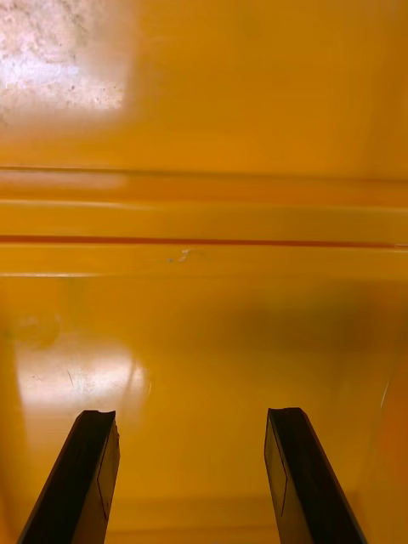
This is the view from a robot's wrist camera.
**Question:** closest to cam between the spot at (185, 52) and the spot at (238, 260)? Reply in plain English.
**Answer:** The closer one is the spot at (238, 260).

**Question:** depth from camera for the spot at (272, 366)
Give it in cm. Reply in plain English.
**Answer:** It's about 23.6 cm away.

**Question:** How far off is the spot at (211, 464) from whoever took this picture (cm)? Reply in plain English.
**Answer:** 26.8 cm from the camera.

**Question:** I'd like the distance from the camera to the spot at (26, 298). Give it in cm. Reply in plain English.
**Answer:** Roughly 21.0 cm.

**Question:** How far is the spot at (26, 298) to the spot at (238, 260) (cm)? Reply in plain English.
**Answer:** Approximately 14.5 cm.

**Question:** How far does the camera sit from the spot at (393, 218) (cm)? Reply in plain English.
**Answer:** That's 13.5 cm.

